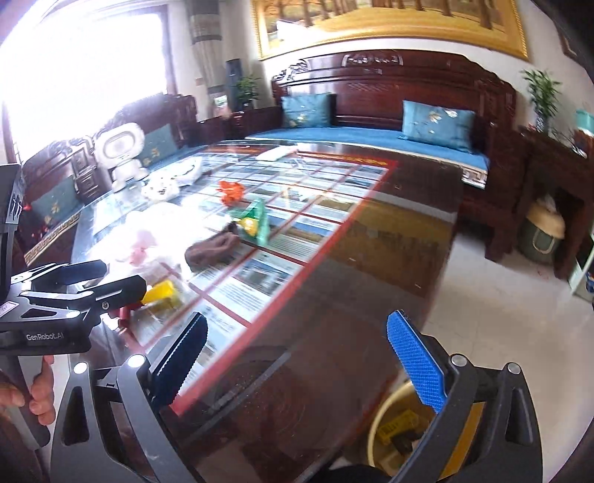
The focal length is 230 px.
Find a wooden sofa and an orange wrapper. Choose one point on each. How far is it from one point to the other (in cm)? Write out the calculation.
Wooden sofa: at (390, 108), depth ≈ 133.5 cm
Orange wrapper: at (230, 193), depth ≈ 42.8 cm
Offset in the image plane ≈ 124.1 cm
Depth offset = 133.5 − 42.8 = 90.7 cm
Total distance = √(offset in the image plane² + depth offset²) = √(124.1² + 90.7²) = 153.7 cm
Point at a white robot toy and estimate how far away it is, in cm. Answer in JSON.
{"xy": [121, 152], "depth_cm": 75.2}
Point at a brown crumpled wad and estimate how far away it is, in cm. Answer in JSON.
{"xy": [209, 250], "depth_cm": 30.2}
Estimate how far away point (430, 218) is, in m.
0.335
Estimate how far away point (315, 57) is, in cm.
144.7
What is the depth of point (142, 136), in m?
0.802
